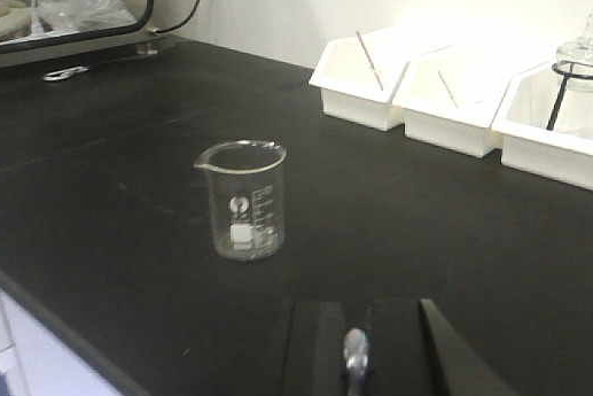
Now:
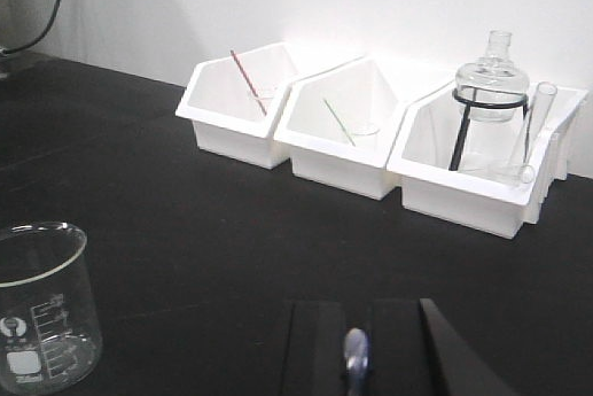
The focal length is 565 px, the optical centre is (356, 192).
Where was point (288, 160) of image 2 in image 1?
[402, 124]
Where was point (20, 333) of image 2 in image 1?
[242, 210]
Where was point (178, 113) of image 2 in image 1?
[311, 82]
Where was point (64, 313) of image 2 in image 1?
[270, 201]
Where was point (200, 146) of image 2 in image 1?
[325, 111]
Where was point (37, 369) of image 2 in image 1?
[248, 239]
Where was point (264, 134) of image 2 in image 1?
[385, 100]
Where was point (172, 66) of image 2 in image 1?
[294, 48]
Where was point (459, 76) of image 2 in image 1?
[559, 52]
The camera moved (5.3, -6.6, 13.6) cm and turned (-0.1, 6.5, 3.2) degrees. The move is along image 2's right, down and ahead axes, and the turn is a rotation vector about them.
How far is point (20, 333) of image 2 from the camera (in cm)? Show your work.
Same point in image 1: (242, 210)
Lens distortion: small
Without the rotation = (242, 210) rotated by (0.1, -6.5, -3.2) degrees = (175, 218)
Disparity in x = 175 - 20 = 155 px
Pixels from centre = 175 - 356 = -181 px
Depth = (focal length * move right - pixels from centre * move ahead) / disparity = (565 * 5.3 - (-181) * 13.6) / 155 = (2994.5 - (-2461.6)) / 155 = 5456.1 / 155 = 35.2 cm
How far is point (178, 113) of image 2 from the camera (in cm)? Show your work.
Same point in image 1: (311, 82)
Lens distortion: small
Without the rotation = (311, 82) rotated by (0.1, -6.5, -3.2) degrees = (239, 84)
Disparity in x = 239 - 178 = 61 px
Pixels from centre = 239 - 356 = -117 px
Depth = (focal length * move right - pixels from centre * move ahead) / disparity = (565 * 5.3 - (-117) * 13.6) / 61 = (2994.5 - (-1591.2)) / 61 = 4585.7 / 61 = 75.2 cm
